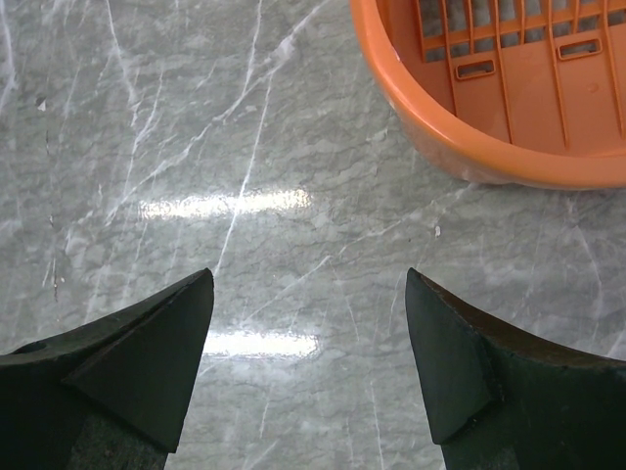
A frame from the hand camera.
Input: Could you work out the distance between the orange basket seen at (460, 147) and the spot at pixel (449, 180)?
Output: Roughly 16.9cm.
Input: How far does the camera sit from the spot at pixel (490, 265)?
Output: Roughly 27.6cm.
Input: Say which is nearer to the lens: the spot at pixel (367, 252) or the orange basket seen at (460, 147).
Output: The orange basket seen at (460, 147).
